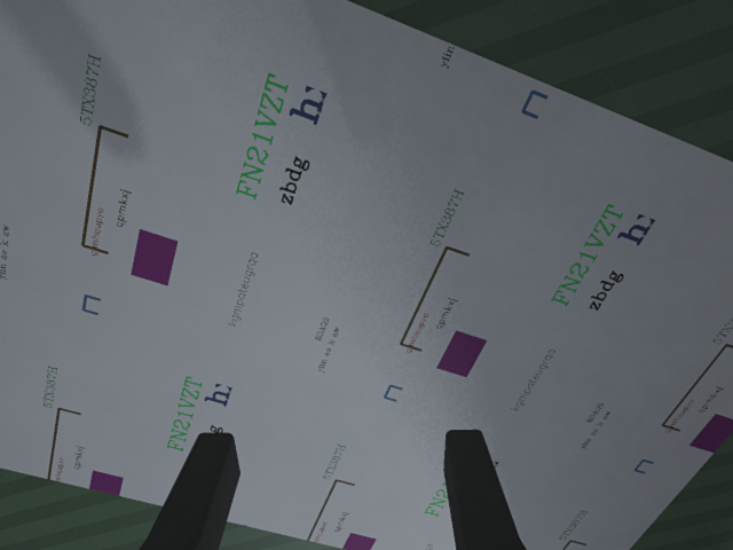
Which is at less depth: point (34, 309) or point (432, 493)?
Point (34, 309), by the look of it.

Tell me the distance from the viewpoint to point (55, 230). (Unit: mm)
Looks like 168 mm.

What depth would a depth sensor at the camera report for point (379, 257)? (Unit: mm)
About 174 mm from the camera.

